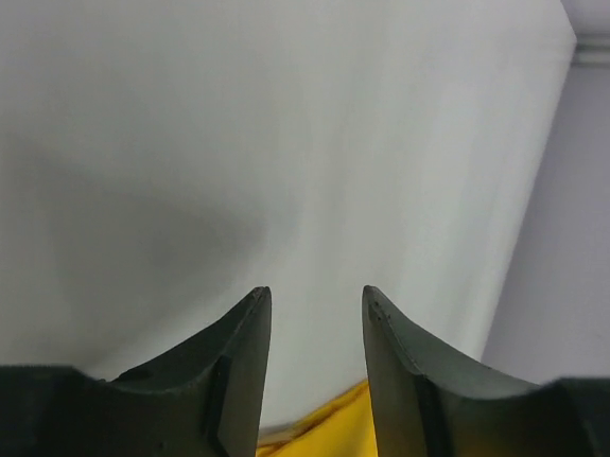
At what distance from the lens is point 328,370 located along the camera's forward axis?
23.1 cm

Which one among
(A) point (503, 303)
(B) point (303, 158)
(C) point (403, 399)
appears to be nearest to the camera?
(C) point (403, 399)

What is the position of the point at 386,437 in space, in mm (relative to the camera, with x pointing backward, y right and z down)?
(-90, 18, 46)

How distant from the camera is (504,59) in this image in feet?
0.994

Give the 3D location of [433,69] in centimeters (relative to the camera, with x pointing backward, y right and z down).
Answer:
(-22.5, 7.0, -8.6)

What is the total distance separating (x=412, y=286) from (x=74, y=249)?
23.3 centimetres

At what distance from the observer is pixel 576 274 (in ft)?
1.748

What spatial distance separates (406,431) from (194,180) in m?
0.093

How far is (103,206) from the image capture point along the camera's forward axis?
0.109m

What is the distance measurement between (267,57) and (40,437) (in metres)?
0.128

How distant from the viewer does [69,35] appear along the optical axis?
92mm

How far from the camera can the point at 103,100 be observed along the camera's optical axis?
0.333 ft

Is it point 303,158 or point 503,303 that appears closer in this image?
point 303,158

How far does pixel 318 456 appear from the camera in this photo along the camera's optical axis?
0.816 feet

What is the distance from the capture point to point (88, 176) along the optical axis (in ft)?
0.342

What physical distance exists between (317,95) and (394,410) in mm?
119

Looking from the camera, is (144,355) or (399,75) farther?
(399,75)
